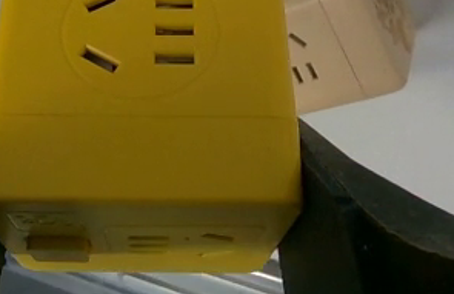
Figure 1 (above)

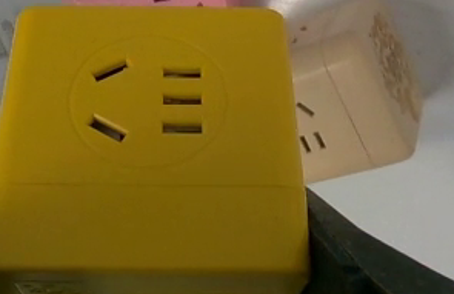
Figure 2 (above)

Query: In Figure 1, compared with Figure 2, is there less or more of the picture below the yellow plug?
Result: more
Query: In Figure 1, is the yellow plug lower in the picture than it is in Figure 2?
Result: no
